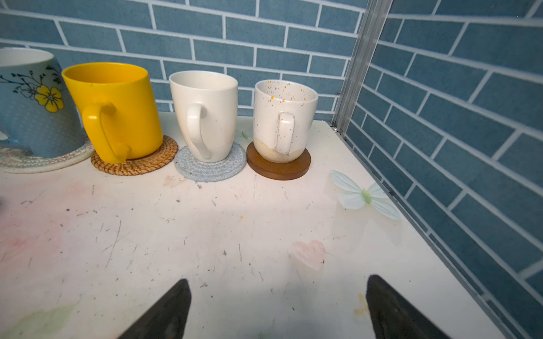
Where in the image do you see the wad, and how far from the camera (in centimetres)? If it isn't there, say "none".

none

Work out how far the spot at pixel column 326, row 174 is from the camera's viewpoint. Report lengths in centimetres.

31.9cm.

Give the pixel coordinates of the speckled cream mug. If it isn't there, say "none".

column 283, row 117

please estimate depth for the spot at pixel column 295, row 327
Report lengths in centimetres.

15.4cm.

